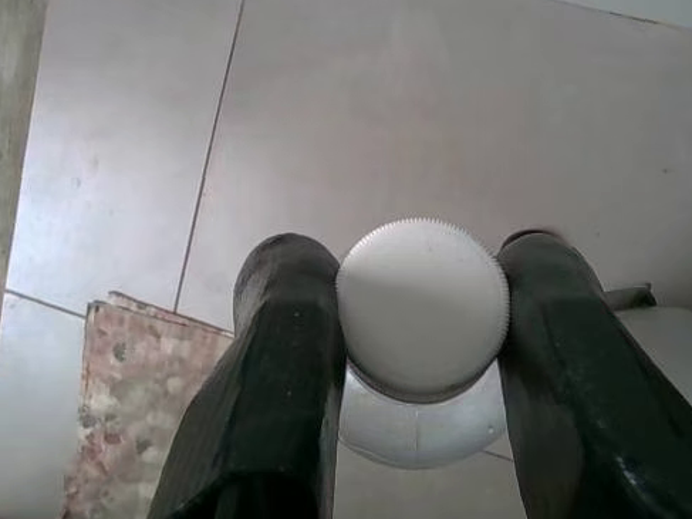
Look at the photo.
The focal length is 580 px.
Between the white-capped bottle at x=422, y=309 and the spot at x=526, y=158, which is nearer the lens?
The white-capped bottle at x=422, y=309
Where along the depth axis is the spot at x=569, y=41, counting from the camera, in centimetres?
59.2 centimetres
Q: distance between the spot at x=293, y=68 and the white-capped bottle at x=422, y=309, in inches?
24.6 inches
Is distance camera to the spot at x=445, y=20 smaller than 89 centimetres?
Yes
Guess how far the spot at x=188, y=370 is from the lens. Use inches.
29.5 inches
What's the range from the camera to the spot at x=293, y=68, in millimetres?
659 millimetres
